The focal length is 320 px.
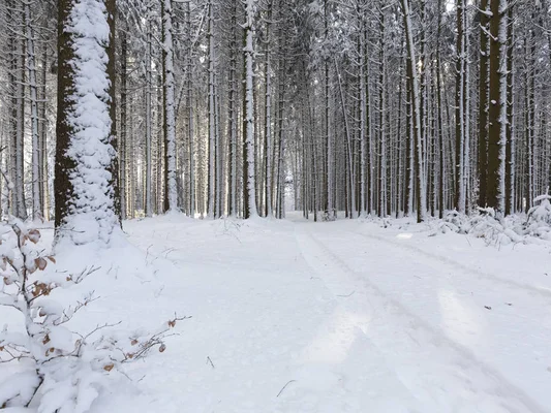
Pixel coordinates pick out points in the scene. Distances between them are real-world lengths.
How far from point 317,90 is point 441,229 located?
24186 millimetres

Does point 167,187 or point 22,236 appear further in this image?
point 167,187

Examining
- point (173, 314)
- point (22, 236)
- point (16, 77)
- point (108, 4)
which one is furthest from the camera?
point (16, 77)

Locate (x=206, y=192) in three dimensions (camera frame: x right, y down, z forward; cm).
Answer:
(-673, -138, 3072)

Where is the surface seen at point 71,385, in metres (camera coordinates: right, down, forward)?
(-0.95, 0.84, 1.48)

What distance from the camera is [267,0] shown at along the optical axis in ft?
57.4

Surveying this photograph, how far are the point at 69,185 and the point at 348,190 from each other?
20.7 metres

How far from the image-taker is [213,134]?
15632 mm

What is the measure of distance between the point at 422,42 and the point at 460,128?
505 centimetres

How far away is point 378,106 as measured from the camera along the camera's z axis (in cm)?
2171

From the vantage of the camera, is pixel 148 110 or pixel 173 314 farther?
pixel 148 110

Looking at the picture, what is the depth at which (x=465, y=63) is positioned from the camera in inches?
570

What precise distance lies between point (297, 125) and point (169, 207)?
2010cm

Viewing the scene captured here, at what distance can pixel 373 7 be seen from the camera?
56.2 ft

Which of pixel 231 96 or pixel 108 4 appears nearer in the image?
pixel 108 4

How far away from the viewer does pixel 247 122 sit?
1267 centimetres

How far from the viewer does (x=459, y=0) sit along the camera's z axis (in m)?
11.9

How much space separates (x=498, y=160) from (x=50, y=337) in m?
10.4

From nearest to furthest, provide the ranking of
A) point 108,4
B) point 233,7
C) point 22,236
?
point 22,236 → point 108,4 → point 233,7

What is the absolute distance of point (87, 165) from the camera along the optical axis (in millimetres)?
3738

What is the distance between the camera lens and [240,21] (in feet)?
60.4

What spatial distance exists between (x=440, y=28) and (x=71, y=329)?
67.2ft

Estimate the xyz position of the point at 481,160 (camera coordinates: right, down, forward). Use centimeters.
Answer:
(703, -158, 1085)
